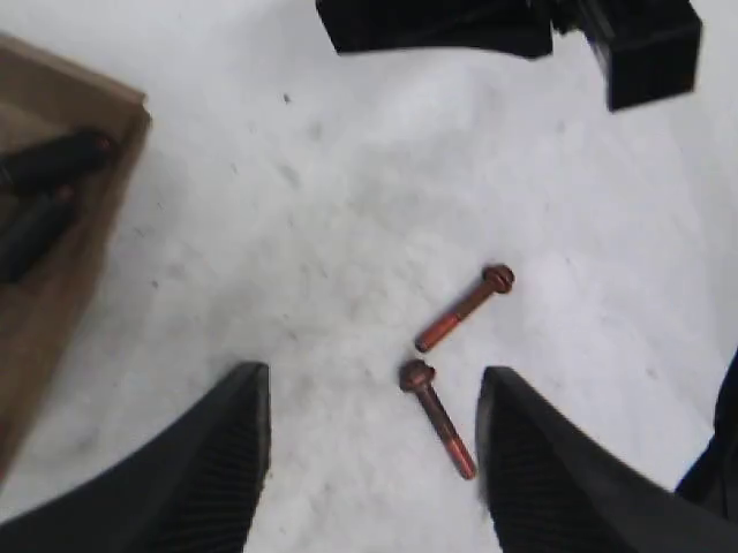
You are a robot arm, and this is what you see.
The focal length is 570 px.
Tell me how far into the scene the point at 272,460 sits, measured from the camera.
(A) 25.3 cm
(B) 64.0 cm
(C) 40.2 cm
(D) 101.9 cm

A

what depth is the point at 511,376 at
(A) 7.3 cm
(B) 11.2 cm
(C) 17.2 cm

B

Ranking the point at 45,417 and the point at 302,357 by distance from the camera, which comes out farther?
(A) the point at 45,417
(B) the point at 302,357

B

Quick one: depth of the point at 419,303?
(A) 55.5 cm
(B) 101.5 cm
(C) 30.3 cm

C

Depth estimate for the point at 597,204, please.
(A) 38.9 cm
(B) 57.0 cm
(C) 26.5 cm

A

